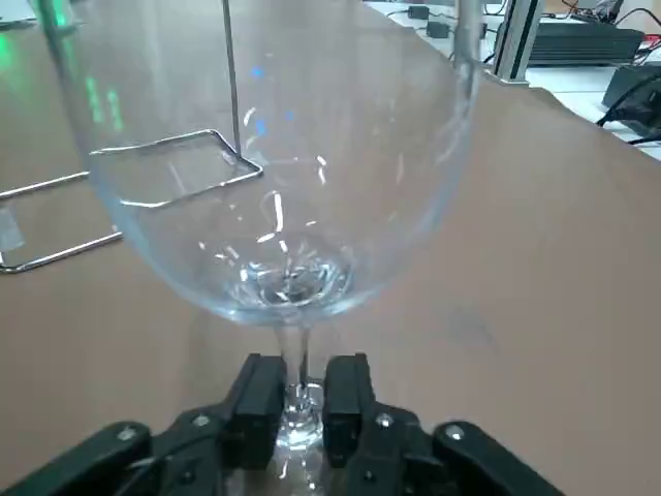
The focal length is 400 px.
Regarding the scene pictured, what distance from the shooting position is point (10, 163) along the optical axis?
1.244 feet

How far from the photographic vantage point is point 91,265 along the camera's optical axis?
26.5 cm

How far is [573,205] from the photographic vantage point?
342mm

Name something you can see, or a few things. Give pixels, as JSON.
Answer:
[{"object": "goblet", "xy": [280, 207]}]

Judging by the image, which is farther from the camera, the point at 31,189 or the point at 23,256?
the point at 31,189

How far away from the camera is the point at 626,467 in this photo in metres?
0.169

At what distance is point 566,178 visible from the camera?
38.2 cm

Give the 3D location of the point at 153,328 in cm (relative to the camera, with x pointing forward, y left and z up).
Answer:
(22.4, 10.1, -4.3)

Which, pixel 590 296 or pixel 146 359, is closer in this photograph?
pixel 146 359

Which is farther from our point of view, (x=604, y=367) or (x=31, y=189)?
(x=31, y=189)

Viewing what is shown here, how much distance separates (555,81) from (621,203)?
0.442 m

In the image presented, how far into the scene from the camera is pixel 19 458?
0.166m

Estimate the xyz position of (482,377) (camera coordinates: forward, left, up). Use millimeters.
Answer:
(203, -76, -64)

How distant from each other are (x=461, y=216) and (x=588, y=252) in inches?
3.69

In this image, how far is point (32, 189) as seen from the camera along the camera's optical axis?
339mm

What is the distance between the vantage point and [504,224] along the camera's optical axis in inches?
12.43

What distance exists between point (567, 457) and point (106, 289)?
0.860 feet

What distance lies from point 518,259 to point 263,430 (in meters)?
0.232
